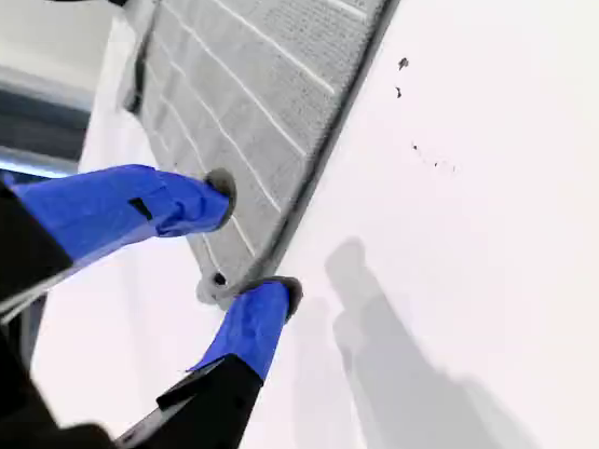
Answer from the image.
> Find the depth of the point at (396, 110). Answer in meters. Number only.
0.135
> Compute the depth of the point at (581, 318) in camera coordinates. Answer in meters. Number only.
0.086
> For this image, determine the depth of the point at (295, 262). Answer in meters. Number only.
0.163
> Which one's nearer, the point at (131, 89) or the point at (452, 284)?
point at (452, 284)
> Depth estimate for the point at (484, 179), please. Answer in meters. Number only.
0.108
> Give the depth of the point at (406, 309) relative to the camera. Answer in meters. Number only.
0.119
